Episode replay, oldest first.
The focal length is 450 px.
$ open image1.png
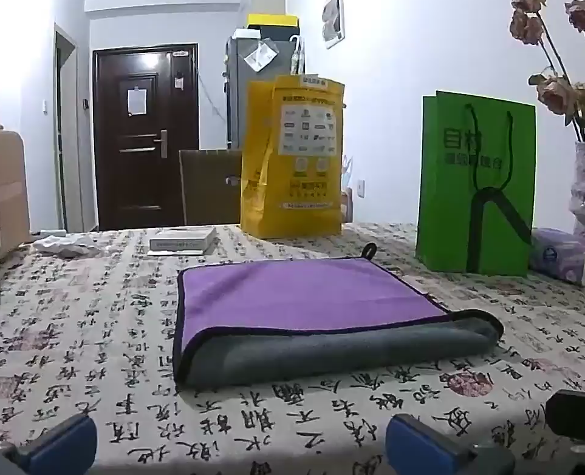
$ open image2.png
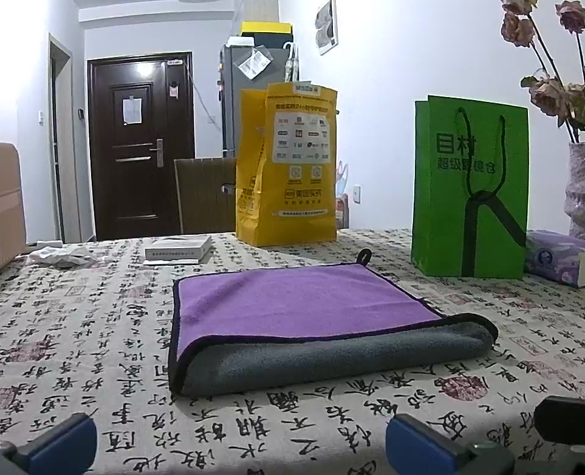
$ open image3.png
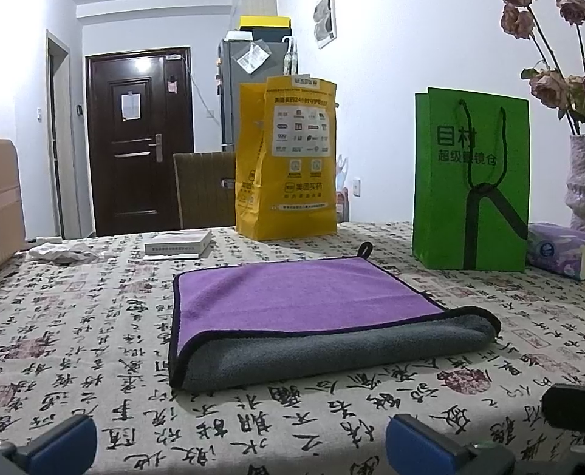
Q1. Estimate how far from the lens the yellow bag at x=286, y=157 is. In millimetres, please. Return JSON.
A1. {"answer_mm": 812}

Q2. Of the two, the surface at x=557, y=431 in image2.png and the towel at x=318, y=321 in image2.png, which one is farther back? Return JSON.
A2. {"answer": "towel at x=318, y=321 in image2.png"}

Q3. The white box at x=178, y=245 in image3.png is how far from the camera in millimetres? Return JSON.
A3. {"answer_mm": 727}

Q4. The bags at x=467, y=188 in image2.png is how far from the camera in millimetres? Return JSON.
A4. {"answer_mm": 638}

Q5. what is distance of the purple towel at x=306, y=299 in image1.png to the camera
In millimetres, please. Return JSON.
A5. {"answer_mm": 500}

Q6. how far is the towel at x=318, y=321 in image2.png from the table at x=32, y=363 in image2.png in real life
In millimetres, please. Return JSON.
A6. {"answer_mm": 284}

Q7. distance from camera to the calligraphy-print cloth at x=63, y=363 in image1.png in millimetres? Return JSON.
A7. {"answer_mm": 336}

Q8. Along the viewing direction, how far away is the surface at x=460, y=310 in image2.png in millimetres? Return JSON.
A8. {"answer_mm": 508}

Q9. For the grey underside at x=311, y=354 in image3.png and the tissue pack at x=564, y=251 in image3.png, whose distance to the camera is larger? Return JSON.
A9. {"answer": "tissue pack"}

